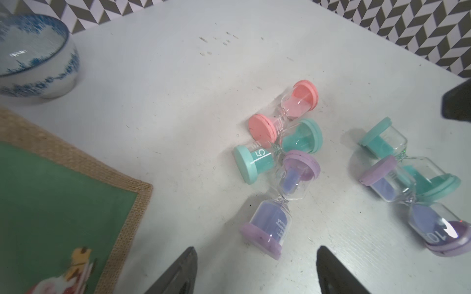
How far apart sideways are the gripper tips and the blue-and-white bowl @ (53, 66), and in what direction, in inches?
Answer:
left: 10.2 inches
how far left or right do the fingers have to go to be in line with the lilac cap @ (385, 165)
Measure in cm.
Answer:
right: 15.7 centimeters
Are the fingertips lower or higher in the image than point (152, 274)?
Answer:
higher
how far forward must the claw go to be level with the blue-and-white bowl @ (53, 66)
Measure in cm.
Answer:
approx. 18.6 centimeters
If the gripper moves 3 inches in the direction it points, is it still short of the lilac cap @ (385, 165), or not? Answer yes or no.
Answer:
yes
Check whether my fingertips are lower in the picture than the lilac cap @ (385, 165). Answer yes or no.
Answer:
yes
